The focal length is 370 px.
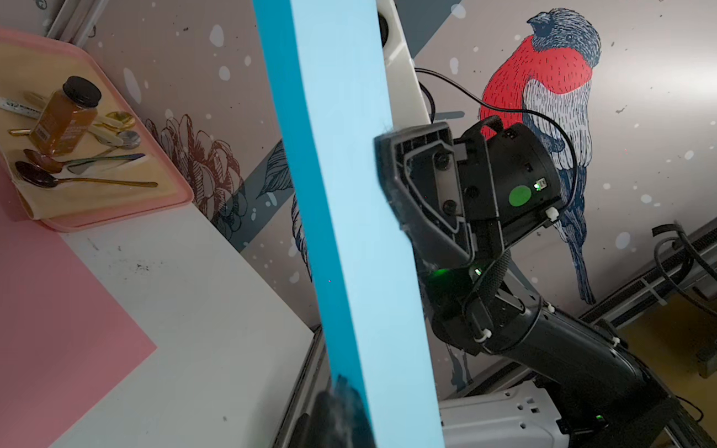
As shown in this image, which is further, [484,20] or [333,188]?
[484,20]

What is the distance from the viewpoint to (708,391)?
0.724 meters

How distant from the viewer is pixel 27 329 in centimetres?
35.7

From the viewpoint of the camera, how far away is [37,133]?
18.54 inches

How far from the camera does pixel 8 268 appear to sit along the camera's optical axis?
37.3cm

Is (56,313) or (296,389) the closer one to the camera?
(56,313)

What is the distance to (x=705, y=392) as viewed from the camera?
2.377 feet

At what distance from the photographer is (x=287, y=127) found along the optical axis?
78mm

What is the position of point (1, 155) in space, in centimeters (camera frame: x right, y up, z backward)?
(-43.7, 7.8, -42.0)

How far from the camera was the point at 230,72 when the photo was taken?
64.8cm

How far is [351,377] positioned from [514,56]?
2.029 feet

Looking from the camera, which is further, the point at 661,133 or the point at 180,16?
the point at 180,16

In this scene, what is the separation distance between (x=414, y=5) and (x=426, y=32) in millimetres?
44

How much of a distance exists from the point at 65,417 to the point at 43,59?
555 mm

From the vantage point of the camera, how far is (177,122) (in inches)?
27.28

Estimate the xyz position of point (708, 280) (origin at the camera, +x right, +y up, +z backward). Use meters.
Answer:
(0.532, -0.076, -0.613)

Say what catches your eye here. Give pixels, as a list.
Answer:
- paper (339,156)

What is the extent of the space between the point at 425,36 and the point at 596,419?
0.513m
